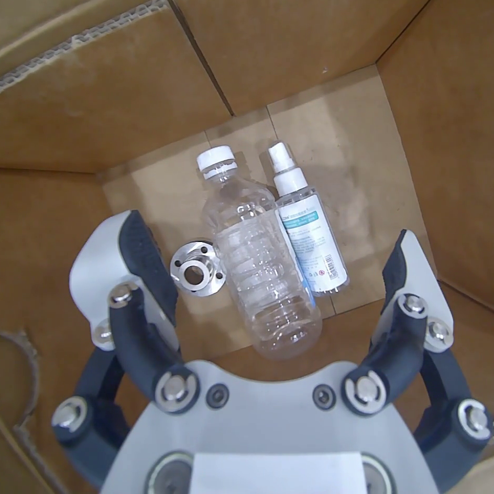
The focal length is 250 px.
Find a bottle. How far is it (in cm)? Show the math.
Location: (299, 205)
Opposite edges: (284, 226), (323, 211)
Apparent size = sqrt((323 - 284)^2 + (226 - 211)^2) = 42 px
Actual size ≈ 3.3 cm
Depth = focal length * actual size / apparent size = 250 * 3.3 / 42 = 19.6 cm
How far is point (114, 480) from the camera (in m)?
0.050
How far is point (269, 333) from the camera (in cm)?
19.1
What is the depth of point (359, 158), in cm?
23.5
